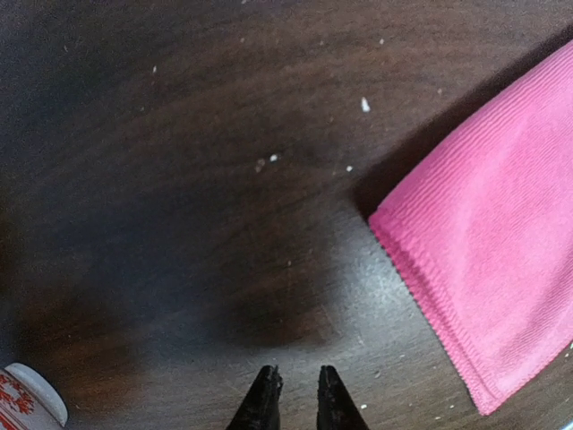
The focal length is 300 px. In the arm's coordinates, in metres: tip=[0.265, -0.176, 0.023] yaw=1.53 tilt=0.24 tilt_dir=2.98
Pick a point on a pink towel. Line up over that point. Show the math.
Pink towel: pixel (474, 230)
Going straight down, the gripper lands at: (295, 351)
Gap right in the picture: about 0.064 m
Gap up in the picture: about 0.051 m
Picture right, in the arm's axes = (cos(yaw), sin(yaw)) = (cos(1.53), sin(1.53)) = (0.041, 0.999)
Picture up, in the arm's axes = (-sin(yaw), cos(yaw)) = (-0.999, 0.041)
Move = gap right * picture right + gap up * picture up = 0.064 * (0.041, 0.999) + 0.051 * (-0.999, 0.041) = (-0.048, 0.066) m
New position = tip + move = (0.265, -0.176) + (-0.048, 0.066) = (0.217, -0.110) m
Distance to move = sqrt((-0.048)^2 + 0.066^2) = 0.082 m
Lined up already (within 0.02 m)? 0.082 >= 0.02, so no
